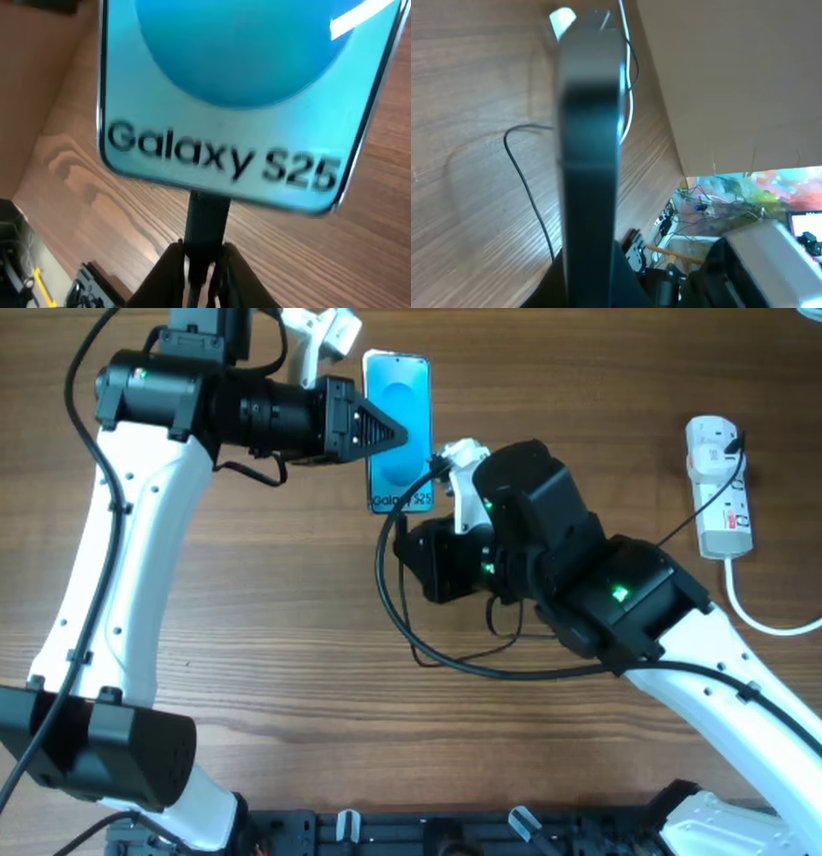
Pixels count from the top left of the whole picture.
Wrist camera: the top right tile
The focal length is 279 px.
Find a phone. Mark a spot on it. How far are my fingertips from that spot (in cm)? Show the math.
Where the fingertips would meet: at (590, 253), depth ≈ 9.5 cm
Phone: at (593, 136), depth ≈ 4.6 cm
Ahead = object depth - fingertip depth = 4.6 - 9.5 = -4.9 cm
Right of the fingertips ≈ 0.1 cm
Down from the fingertips ≈ -3.7 cm
Total distance = √(ahead² + right² + down²) = √((-4.9)² + 0.1² + (-3.7)²) = 6.1 cm
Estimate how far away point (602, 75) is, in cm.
4.4
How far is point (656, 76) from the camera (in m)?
0.90
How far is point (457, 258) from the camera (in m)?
0.36
